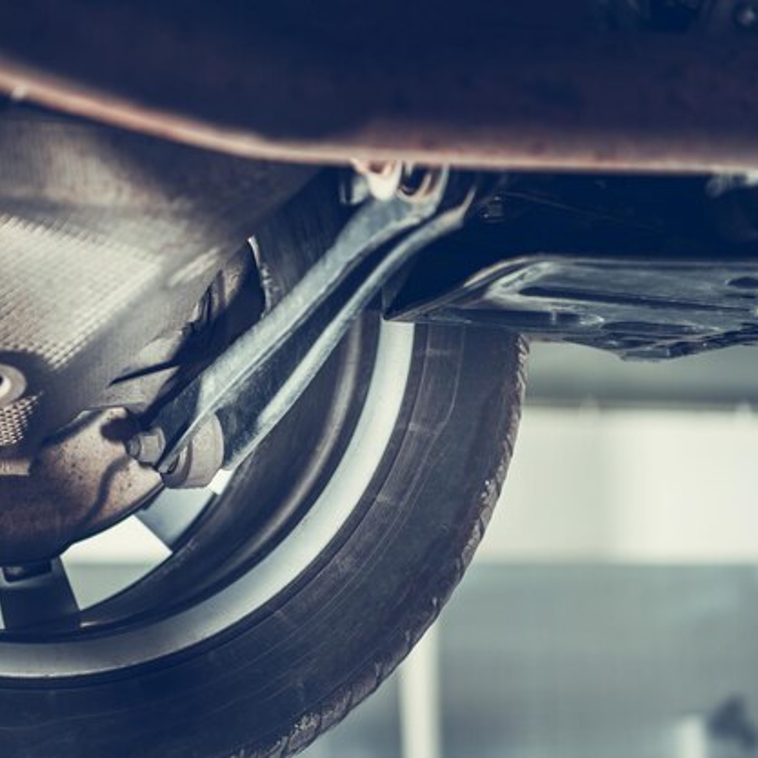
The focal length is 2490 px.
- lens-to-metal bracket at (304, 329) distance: 1.35 m
